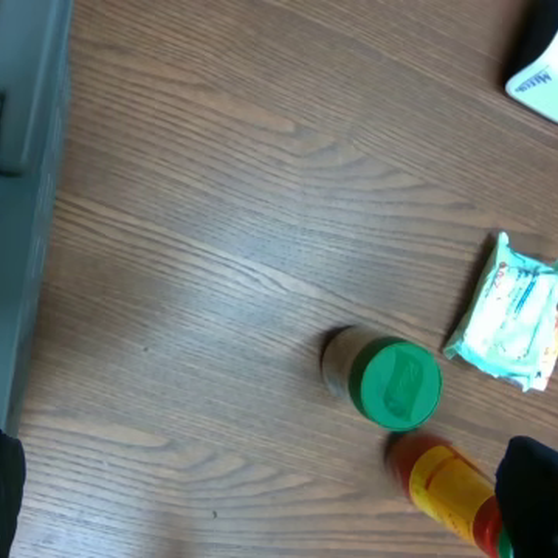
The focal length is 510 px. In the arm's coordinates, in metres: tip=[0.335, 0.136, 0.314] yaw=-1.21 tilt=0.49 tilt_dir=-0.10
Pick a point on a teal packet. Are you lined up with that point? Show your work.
Teal packet: pixel (507, 340)
Spot straight below the gripper: (163, 312)
Error right in the image ≈ 0.296 m
Error up in the image ≈ -0.025 m
Image right, in the arm's axes = (cos(yaw), sin(yaw)) = (cos(-1.21), sin(-1.21)) = (0.353, -0.936)
Image up, in the arm's axes = (-sin(yaw), cos(yaw)) = (0.936, 0.353)
Move = error right × image right + error up × image up = 0.296 × (0.353, -0.936) + (-0.025) × (0.936, 0.353) = (0.081, -0.286) m
Goal = tip + move = (0.335, 0.136) + (0.081, -0.286) = (0.416, -0.150) m
Distance to move = √(0.081² + (-0.286)²) = 0.297 m
Lined up (within 0.02 m)? 0.297 ≥ 0.02, so no
